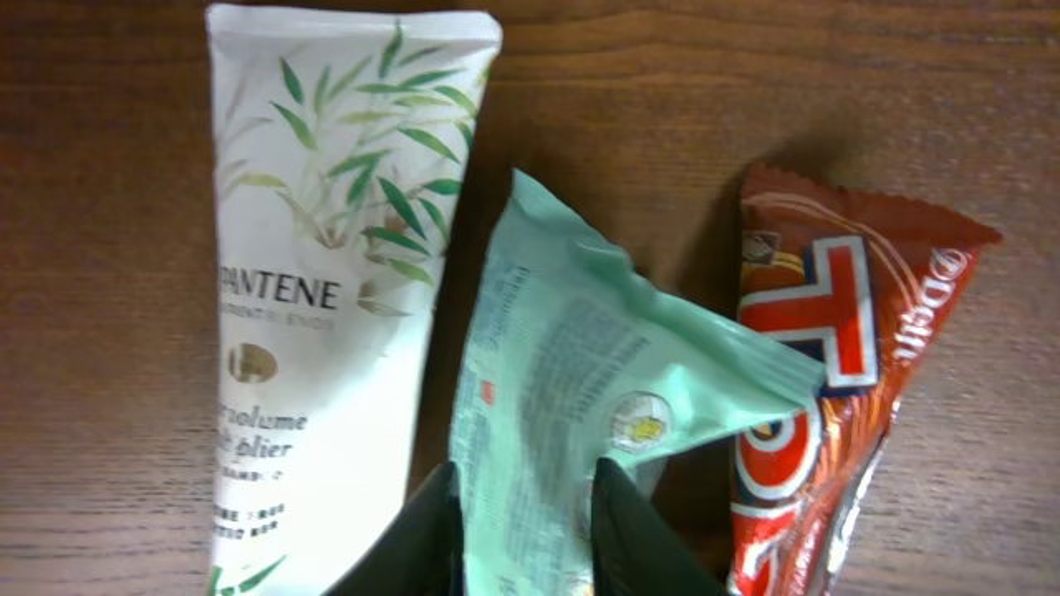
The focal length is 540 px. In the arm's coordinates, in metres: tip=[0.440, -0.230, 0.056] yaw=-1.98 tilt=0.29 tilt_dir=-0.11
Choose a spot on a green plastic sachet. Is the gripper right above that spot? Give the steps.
Green plastic sachet: pixel (613, 373)
Going straight down, the gripper lands at: (529, 472)
Offset right in the image ~ 0.014 m
Offset up in the image ~ 0.020 m
Image right, in the arm's axes = (cos(yaw), sin(yaw)) = (cos(-1.98), sin(-1.98)) = (-0.398, -0.917)
Image up, in the arm's axes = (-sin(yaw), cos(yaw)) = (0.917, -0.398)
Move = offset right * image right + offset up * image up = 0.014 * (-0.398, -0.917) + 0.020 * (0.917, -0.398) = (0.013, -0.021) m
Target = tip + move = (0.440, -0.230) + (0.013, -0.021) = (0.453, -0.251) m
Distance to move = sqrt(0.013**2 + (-0.021)**2) = 0.025 m
Lined up (within 0.02 m)? 0.025 >= 0.02, so no
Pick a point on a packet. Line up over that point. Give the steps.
Packet: pixel (858, 257)
Going straight down, the gripper lands at: (529, 472)
Offset right in the image ~ 0.068 m
Offset up in the image ~ 0.039 m
Image right, in the arm's axes = (cos(yaw), sin(yaw)) = (cos(-1.98), sin(-1.98)) = (-0.398, -0.917)
Image up, in the arm's axes = (-sin(yaw), cos(yaw)) = (0.917, -0.398)
Move = offset right * image right + offset up * image up = 0.068 * (-0.398, -0.917) + 0.039 * (0.917, -0.398) = (0.009, -0.078) m
Target = tip + move = (0.440, -0.230) + (0.009, -0.078) = (0.449, -0.308) m
Distance to move = sqrt(0.009**2 + (-0.078)**2) = 0.079 m
Lined up already (within 0.02 m)? 0.079 >= 0.02, so no
